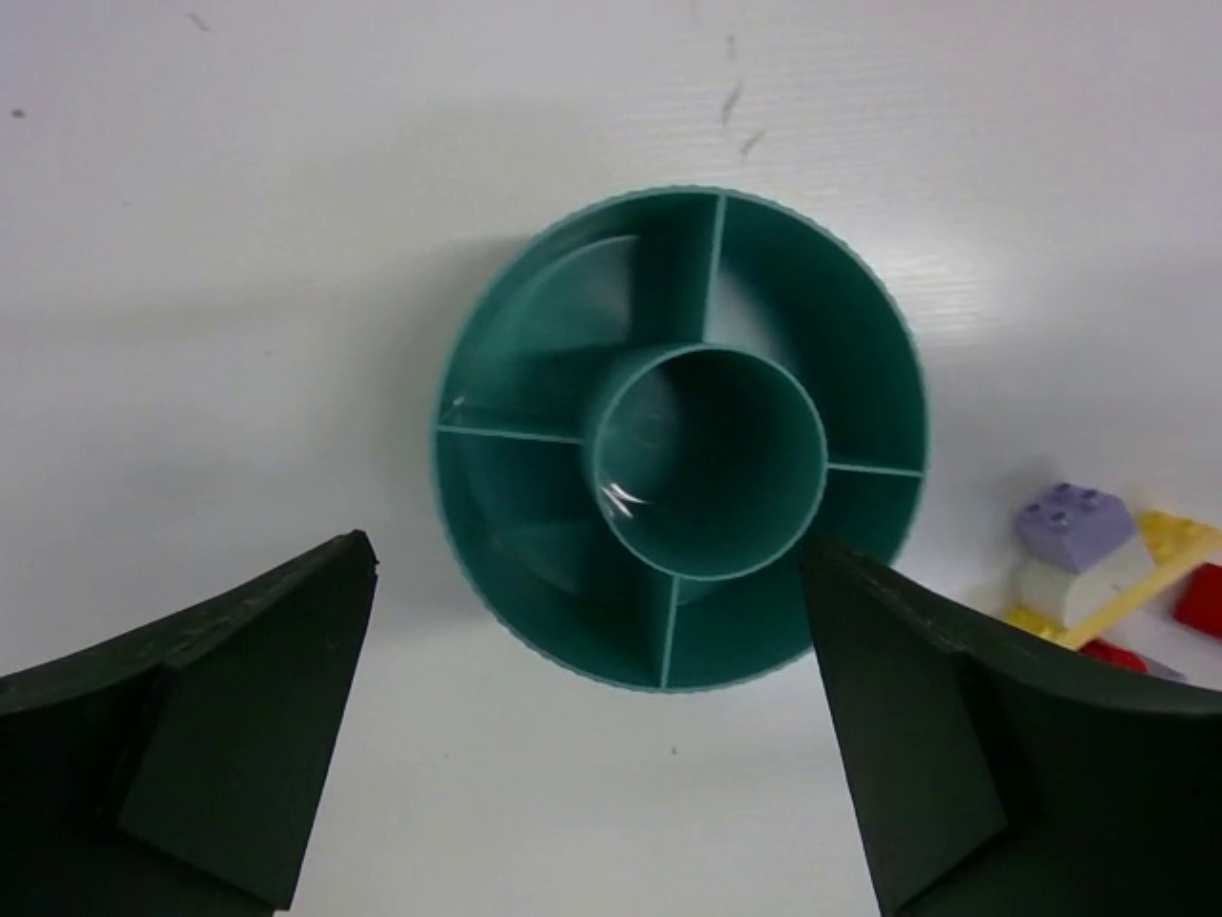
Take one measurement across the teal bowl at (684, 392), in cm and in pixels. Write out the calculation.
Actual span ≈ 14.8 cm
Opposite edges: (504, 621), (850, 252)
Span in the image = √((850 - 504)² + (621 - 252)²) = 506 px
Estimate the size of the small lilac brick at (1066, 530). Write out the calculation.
Actual span ≈ 4.0 cm
Opposite edges: (1032, 555), (1113, 497)
Span in the image = √((1113 - 1032)² + (555 - 497)²) = 100 px
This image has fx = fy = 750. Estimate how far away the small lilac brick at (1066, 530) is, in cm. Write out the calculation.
Distance = focal length · actual span / span in the image = 750 · 4.0 / 100 = 30.0 cm
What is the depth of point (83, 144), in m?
0.27
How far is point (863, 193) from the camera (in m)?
0.31
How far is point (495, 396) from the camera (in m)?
0.27
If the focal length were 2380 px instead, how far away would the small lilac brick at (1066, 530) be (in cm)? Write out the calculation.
Distance = focal length · actual span / span in the image = 2380 · 4.0 / 100 = 95.2 cm
